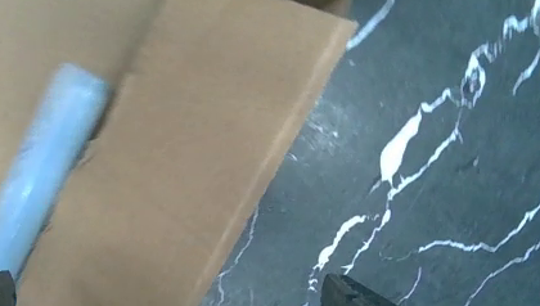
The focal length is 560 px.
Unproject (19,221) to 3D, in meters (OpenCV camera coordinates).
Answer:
(-0.082, 0.022, 0.172)

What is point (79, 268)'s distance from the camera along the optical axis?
16.3 cm

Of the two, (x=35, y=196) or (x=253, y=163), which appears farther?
(x=35, y=196)

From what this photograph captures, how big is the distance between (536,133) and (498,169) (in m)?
0.020

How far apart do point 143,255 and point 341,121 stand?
95mm

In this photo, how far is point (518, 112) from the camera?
0.749 feet

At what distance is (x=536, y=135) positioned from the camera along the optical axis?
232 millimetres

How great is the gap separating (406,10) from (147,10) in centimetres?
9.2

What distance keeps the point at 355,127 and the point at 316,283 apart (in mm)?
62

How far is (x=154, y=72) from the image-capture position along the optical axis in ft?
0.558

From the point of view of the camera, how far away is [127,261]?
0.154 m

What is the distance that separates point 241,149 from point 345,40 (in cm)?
3.7

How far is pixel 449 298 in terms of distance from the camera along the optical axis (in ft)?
0.768

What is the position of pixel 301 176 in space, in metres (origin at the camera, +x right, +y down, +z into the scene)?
(0.011, 0.009, 0.213)

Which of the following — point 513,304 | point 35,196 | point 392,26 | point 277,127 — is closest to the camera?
point 277,127

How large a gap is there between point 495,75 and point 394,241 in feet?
0.235

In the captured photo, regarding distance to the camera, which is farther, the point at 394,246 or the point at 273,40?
the point at 394,246

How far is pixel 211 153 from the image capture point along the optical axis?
0.491ft

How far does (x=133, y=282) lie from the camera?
0.151m

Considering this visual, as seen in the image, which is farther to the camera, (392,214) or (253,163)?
(392,214)

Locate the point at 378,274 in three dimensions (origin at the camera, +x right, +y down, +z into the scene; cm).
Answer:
(4.3, 4.9, 22.6)

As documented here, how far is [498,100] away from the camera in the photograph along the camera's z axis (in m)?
0.226

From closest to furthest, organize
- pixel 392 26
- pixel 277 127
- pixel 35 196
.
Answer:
pixel 277 127 → pixel 35 196 → pixel 392 26
